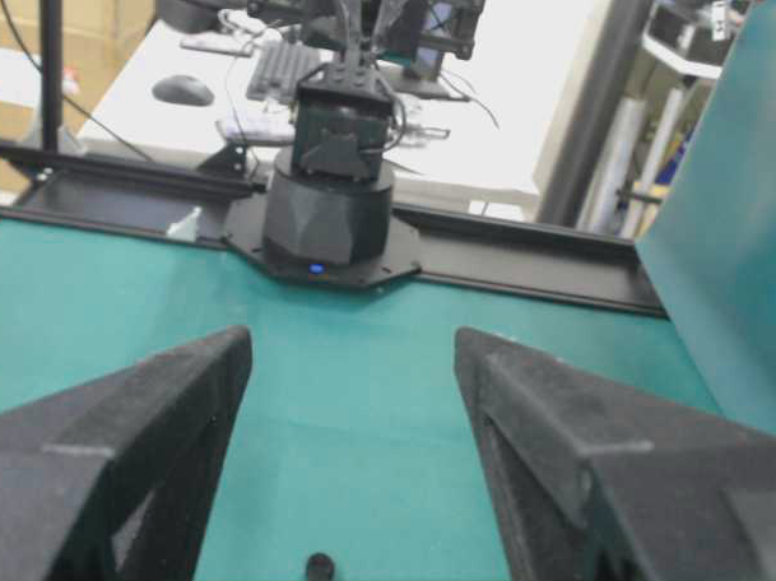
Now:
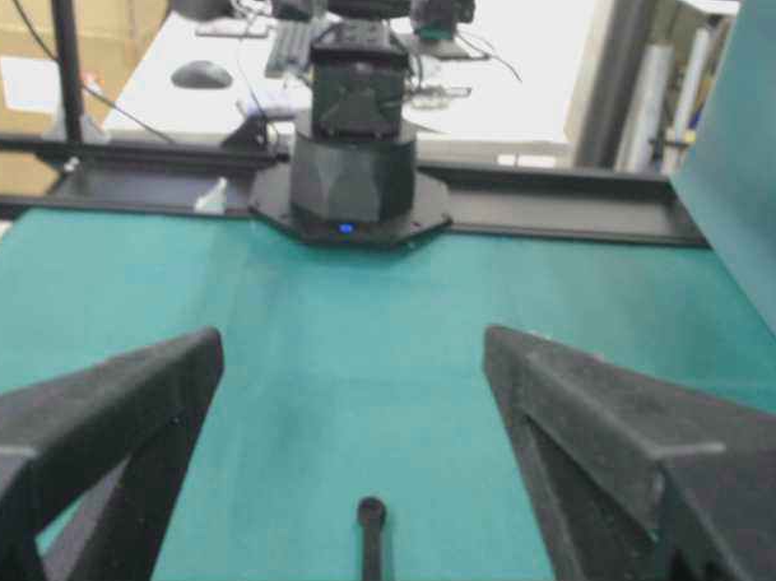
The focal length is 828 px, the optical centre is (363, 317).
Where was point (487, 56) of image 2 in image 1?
[467, 98]
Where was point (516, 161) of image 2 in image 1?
[485, 208]
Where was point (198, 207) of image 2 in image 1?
[170, 232]
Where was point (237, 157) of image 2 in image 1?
[214, 182]
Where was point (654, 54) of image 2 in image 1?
[628, 106]
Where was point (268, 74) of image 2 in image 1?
[249, 95]
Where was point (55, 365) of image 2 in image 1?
[12, 388]
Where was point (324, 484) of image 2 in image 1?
[275, 536]
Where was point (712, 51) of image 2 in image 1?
[684, 110]
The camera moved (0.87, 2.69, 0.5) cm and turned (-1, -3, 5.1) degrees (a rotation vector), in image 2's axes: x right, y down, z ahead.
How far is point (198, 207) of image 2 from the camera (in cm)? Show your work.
Same point in image 1: (170, 232)
Lens distortion: small
Without the rotation = (170, 232) rotated by (1, 3, -5.1) degrees = (208, 234)
Disparity in y = 234 − 207 = 27 px
Pixels from centre = 234 − 317 = -83 px
Depth = (focal length × move down − pixels from centre × move ahead) / disparity = (828 × 2.69 − (-83) × 0.5) / 27 = (2227.32 − (-41.5)) / 27 = 2268.82 / 27 = 84.0 cm
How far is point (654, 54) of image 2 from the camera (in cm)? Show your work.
Same point in image 1: (628, 106)
Lens distortion: small
Without the rotation = (628, 106) rotated by (1, 3, -5.1) degrees = (657, 61)
Disparity in y = 61 − 54 = 7 px, too small to triangulate
Depth by eye ≈ 277.4 cm
